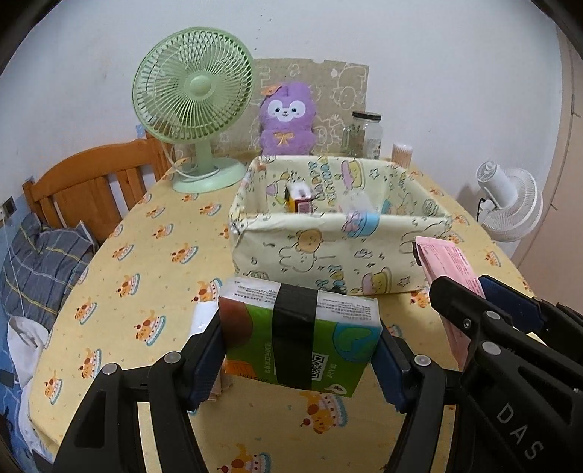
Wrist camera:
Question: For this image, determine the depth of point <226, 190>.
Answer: 17.6 in

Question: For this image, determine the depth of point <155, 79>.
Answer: 10.1 in

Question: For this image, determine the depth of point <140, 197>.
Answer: 26.0 in

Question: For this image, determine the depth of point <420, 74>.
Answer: 19.0 in

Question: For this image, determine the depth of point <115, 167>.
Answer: 22.9 in

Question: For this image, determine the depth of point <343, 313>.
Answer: 3.5 in

